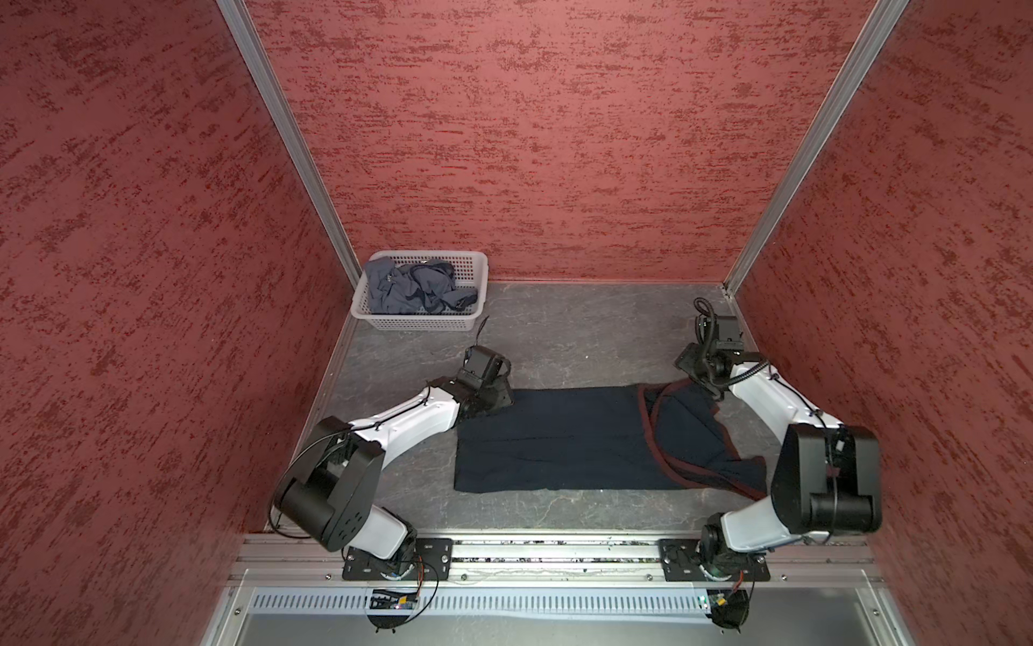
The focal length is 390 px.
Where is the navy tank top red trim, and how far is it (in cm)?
(632, 437), 89.2 cm
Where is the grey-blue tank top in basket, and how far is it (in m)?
(393, 286), 1.112 m
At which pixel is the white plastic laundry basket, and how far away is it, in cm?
(395, 290), 110.1 cm
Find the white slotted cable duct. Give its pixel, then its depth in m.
(437, 603), 0.713 m
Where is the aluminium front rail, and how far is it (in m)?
(535, 565), 0.760 m
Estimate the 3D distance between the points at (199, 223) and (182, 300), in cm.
13.5
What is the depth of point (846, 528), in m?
0.451
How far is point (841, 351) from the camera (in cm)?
84.9
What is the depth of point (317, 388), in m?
1.043
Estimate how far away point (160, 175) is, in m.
0.595
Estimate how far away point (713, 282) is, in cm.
127.7
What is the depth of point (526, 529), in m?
0.799
